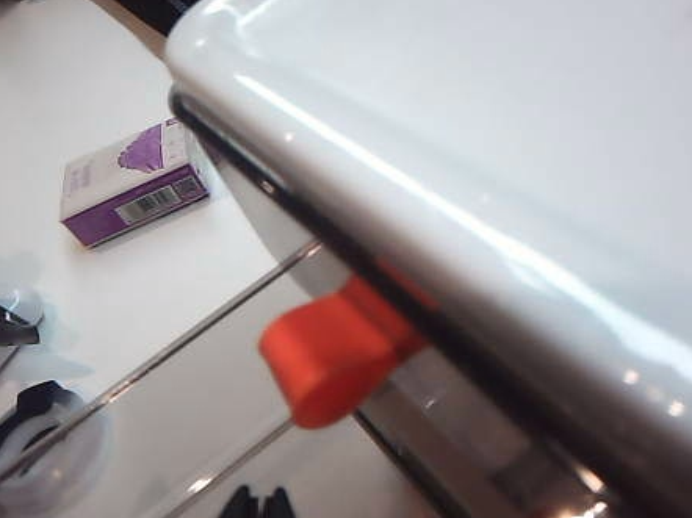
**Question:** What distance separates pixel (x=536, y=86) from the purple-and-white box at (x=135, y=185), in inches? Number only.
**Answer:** 12.2

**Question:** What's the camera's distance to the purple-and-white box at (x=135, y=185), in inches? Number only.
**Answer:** 14.3

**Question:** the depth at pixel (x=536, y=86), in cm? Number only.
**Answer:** 8.2

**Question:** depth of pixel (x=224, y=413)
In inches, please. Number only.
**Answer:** 10.9

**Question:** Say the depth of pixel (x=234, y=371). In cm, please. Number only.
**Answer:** 28.9

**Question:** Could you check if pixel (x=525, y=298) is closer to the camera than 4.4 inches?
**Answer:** Yes.

